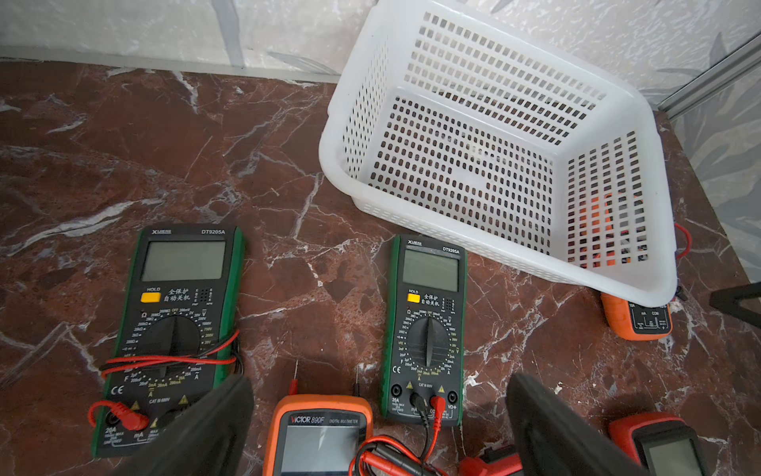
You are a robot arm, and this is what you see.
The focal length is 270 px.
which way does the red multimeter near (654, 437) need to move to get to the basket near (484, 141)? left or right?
Left

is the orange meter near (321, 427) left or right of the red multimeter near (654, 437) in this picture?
Left

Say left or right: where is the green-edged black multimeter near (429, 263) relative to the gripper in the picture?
Right

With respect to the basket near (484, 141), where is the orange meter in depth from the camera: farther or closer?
Closer

